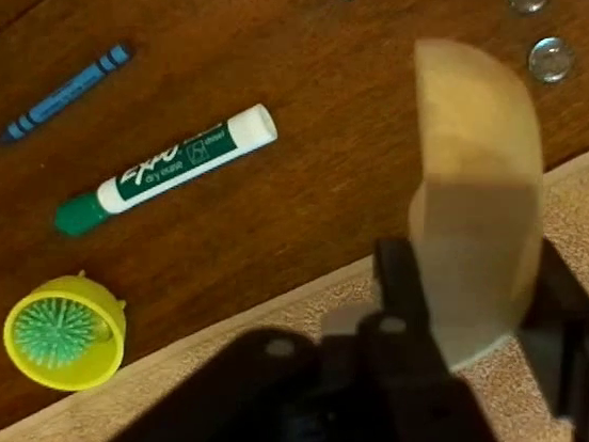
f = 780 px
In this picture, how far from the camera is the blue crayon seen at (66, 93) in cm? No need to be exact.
37 centimetres.
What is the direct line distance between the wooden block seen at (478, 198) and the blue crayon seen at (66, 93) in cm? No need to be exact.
27 centimetres.
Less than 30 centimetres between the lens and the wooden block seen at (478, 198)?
Yep.
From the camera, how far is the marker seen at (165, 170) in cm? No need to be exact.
38 centimetres.
